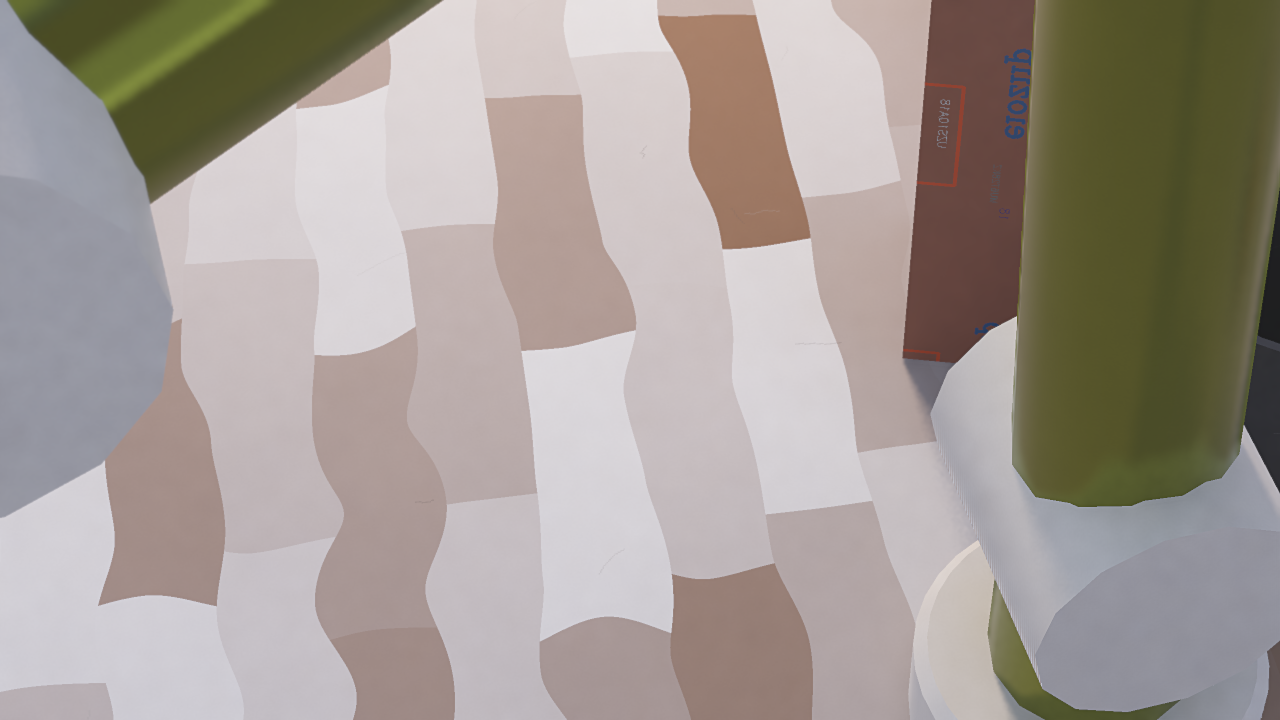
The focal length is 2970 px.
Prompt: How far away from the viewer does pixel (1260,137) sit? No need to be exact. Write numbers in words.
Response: seventy centimetres

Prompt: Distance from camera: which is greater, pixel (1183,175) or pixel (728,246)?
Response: pixel (728,246)

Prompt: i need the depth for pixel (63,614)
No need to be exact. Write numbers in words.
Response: ninety-five centimetres

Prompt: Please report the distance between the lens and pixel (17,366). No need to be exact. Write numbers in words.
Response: forty-five centimetres

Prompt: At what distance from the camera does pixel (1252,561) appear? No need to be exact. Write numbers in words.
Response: eighty centimetres

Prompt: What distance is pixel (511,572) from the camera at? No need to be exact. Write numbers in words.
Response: ninety-six centimetres

